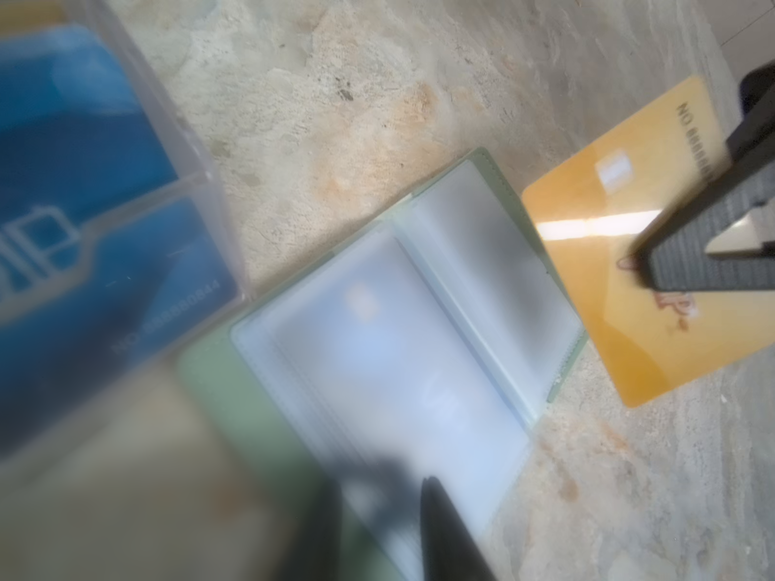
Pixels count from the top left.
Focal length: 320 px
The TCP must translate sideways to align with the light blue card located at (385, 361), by 0.3 centimeters right.
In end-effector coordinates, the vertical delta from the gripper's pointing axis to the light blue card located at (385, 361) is 2.6 centimeters up.
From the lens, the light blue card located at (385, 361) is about 10.5 centimeters away.
